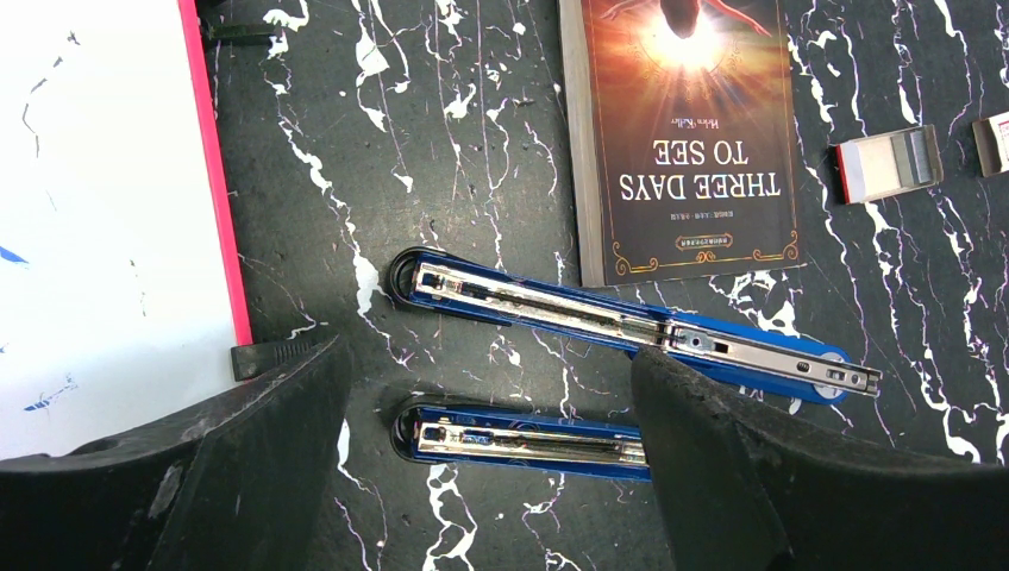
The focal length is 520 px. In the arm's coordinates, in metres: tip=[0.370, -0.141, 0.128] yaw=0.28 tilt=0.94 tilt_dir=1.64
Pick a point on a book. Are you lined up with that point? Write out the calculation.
Book: pixel (677, 74)
Where the gripper would land if lowered straight down: (427, 332)
Offset right in the picture: about 0.134 m
Offset up in the picture: about 0.140 m
Picture right, in the arm's axes = (cos(yaw), sin(yaw)) = (cos(0.28), sin(0.28)) = (0.961, 0.276)
Picture up, in the arm's axes = (-sin(yaw), cos(yaw)) = (-0.276, 0.961)
Move = offset right * picture right + offset up * picture up = 0.134 * (0.961, 0.276) + 0.140 * (-0.276, 0.961) = (0.090, 0.172) m
New position = tip + move = (0.370, -0.141) + (0.090, 0.172) = (0.460, 0.031) m
Distance to move = sqrt(0.090^2 + 0.172^2) = 0.194 m
Lined up (within 0.02 m)? 0.194 >= 0.02, so no
